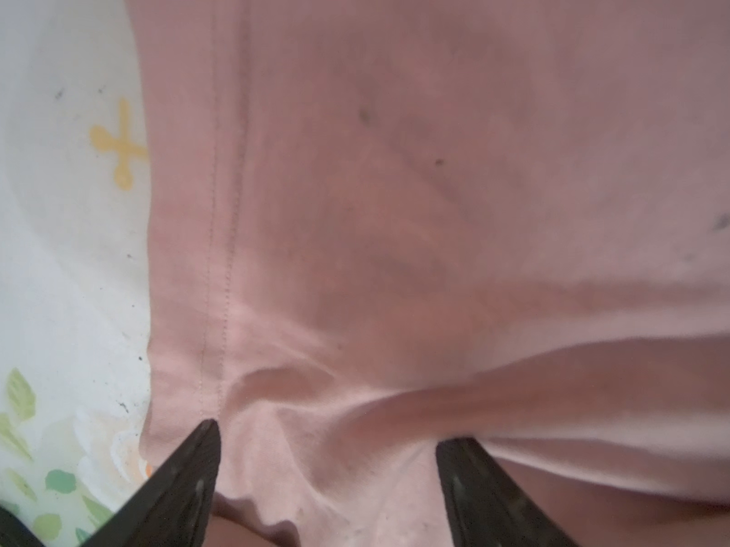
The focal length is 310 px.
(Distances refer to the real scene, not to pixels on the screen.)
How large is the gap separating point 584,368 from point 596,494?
3.8 cm

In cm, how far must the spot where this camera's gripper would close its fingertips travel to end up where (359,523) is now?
4.6

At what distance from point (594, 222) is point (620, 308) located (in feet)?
0.072

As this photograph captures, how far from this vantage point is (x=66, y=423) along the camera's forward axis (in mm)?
130

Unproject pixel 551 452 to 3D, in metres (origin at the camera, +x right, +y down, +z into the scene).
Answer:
(0.050, 0.046, 0.093)

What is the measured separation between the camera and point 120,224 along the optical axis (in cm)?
9.0

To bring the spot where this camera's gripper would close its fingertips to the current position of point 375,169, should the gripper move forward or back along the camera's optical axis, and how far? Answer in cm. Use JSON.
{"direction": "back", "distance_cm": 1.9}

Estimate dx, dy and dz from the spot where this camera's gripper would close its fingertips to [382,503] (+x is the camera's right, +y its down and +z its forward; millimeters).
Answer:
(17, 28, 17)

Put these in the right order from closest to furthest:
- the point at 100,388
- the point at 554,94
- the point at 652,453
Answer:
the point at 554,94 < the point at 652,453 < the point at 100,388

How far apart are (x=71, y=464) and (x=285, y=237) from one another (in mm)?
170

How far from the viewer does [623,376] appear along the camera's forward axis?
86 millimetres

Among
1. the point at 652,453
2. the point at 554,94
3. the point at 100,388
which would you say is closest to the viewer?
the point at 554,94

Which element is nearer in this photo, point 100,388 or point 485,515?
point 485,515

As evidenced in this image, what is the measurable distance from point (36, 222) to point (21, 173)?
0.050ft

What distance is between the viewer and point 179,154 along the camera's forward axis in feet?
0.259

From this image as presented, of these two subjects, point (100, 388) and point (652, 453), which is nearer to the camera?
point (652, 453)

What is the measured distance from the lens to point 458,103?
2.74 inches

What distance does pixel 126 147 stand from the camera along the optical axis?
81 millimetres

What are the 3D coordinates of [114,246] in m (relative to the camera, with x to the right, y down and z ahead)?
(-0.084, -0.008, 0.093)

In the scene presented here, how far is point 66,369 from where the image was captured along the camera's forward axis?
117 mm

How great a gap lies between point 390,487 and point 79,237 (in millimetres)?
132

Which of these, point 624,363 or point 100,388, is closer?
point 624,363

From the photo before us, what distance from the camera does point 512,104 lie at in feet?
0.226

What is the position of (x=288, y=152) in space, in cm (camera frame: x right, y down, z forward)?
(-2.0, -2.9, 7.6)

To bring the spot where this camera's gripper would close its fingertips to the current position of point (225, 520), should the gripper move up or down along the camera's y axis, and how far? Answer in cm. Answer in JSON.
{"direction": "down", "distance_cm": 5.2}

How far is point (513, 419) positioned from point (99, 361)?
148mm

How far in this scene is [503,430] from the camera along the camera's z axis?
0.298 feet
